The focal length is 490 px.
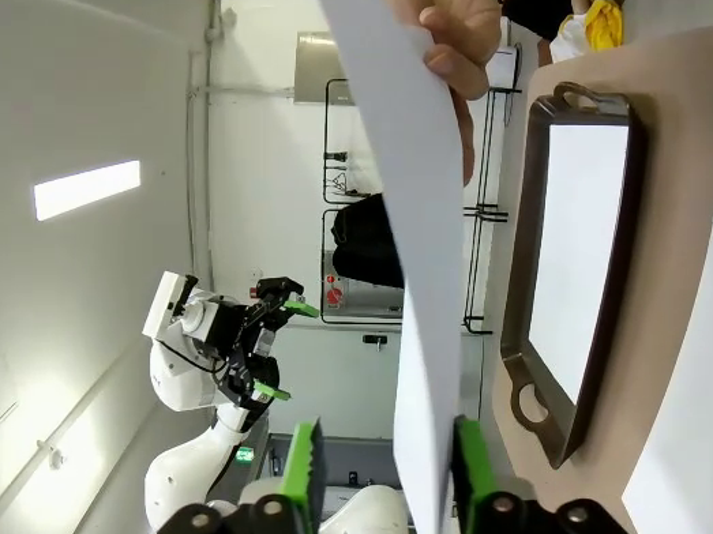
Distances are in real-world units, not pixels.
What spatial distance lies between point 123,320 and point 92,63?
1.603m

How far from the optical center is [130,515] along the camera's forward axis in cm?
276.0

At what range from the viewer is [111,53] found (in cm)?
251.1

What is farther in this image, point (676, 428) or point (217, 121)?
point (217, 121)

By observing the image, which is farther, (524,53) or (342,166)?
(342,166)

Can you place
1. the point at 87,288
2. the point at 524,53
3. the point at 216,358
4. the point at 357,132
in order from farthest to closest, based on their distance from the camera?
the point at 357,132, the point at 524,53, the point at 87,288, the point at 216,358

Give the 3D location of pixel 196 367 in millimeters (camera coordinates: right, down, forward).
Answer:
(-195, 119, 569)

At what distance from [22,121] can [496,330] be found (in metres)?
3.598

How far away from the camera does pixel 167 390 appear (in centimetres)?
63.6

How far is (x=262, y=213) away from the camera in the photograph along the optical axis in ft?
13.821

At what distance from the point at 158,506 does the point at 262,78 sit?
12.483 ft

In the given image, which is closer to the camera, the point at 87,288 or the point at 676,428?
the point at 676,428

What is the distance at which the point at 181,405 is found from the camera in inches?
25.80

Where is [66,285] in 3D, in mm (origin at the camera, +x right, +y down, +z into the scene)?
(-1539, 75, 2295)

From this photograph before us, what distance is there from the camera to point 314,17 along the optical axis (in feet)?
12.328

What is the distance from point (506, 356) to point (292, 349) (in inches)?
158.64

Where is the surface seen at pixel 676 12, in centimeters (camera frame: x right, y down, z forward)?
(116.0, -97.1, 137.2)

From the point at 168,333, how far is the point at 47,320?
6.792ft

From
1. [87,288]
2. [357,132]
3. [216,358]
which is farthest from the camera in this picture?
[357,132]

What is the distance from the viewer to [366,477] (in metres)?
4.737

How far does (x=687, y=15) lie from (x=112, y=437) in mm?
3615

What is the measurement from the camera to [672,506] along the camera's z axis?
0.282m

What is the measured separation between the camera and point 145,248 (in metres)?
3.257
